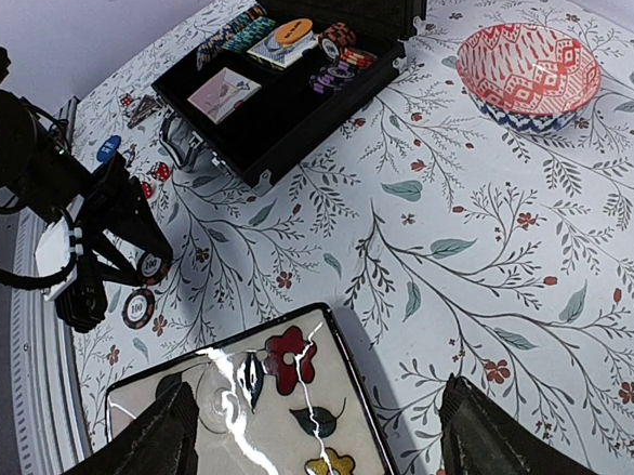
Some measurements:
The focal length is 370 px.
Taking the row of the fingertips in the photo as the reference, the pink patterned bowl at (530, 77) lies above it.
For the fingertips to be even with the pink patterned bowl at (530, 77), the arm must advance 23.5 centimeters.
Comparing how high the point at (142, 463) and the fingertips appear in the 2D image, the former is lower.
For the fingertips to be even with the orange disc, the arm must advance 38.7 centimeters.
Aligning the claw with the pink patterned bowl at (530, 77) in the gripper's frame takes 19.1 centimeters right and 8.0 centimeters up.
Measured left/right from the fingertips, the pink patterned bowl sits 19.1 centimeters right.
